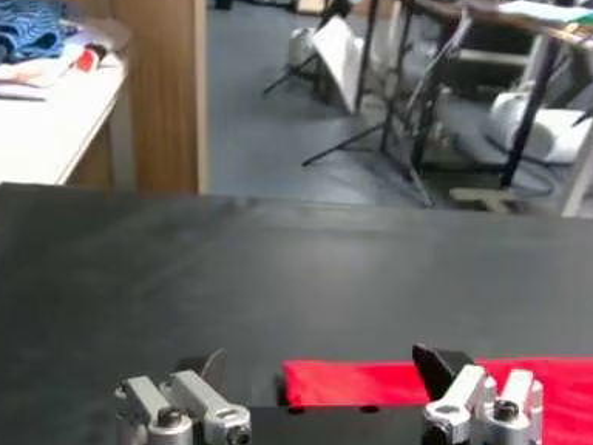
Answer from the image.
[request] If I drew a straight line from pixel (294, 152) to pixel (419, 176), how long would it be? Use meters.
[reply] Approx. 0.631 m
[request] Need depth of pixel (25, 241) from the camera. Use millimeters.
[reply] Approx. 403 mm
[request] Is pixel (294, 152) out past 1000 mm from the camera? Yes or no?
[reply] Yes
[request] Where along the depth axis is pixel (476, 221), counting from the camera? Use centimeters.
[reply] Approx. 50.8 cm
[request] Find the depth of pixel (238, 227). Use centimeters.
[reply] Approx. 45.3 cm
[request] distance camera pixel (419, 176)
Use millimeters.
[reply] Approx. 2436 mm
